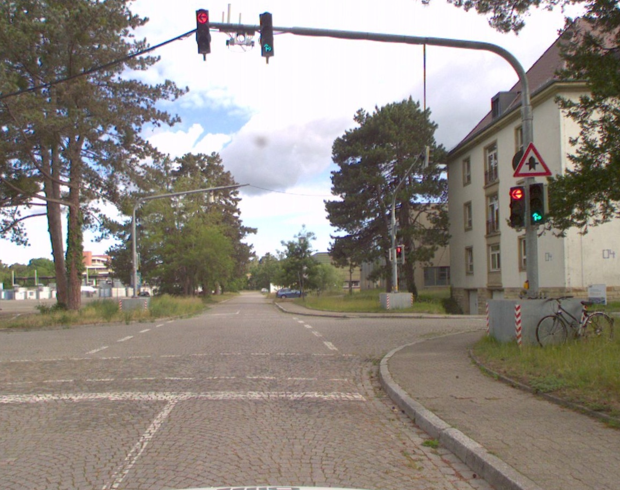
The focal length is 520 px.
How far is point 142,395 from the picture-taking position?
23.7 ft

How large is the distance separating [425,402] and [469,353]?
4575 mm

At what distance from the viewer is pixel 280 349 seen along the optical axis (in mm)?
12651

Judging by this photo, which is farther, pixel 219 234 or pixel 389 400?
pixel 219 234

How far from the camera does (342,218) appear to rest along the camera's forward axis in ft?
142

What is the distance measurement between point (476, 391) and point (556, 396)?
1025 millimetres

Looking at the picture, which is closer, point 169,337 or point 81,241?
point 169,337

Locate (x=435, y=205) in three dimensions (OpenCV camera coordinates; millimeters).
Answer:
(10791, -3309, 48405)

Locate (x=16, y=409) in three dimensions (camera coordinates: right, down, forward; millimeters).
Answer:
(-3971, 2188, 6500)

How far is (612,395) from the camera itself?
604 cm

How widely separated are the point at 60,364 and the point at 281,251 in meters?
45.6

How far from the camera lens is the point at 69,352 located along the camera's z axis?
12.6 meters

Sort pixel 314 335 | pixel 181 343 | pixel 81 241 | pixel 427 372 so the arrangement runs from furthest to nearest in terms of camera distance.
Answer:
pixel 81 241
pixel 314 335
pixel 181 343
pixel 427 372

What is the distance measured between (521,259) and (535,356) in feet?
90.2

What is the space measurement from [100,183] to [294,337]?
21848mm

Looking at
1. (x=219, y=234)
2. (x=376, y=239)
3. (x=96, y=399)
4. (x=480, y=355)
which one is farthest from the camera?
(x=219, y=234)

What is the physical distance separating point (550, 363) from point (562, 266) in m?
24.6

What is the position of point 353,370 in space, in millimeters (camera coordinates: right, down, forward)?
(778, 2373, 9985)

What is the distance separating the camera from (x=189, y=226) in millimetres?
55006

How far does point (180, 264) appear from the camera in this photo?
55.7 metres

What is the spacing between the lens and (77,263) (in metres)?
26.5

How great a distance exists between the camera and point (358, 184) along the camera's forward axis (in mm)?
43022

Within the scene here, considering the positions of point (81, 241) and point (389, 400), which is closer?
point (389, 400)
